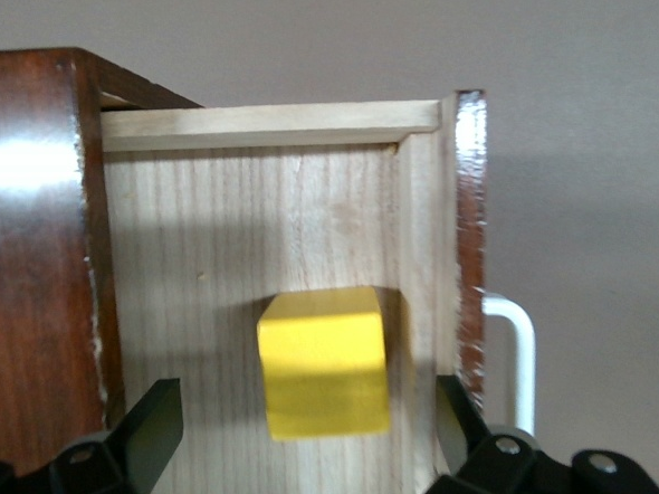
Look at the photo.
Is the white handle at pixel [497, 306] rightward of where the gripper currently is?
yes
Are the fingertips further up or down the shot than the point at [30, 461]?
In the shot, the fingertips appear further up.
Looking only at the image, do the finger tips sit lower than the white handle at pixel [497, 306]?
Yes.
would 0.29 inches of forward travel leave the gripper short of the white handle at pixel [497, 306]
yes
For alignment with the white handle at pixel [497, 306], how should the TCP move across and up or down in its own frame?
It's 77 millimetres right and 25 millimetres up.
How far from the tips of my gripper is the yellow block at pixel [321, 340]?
The gap is 22 millimetres.
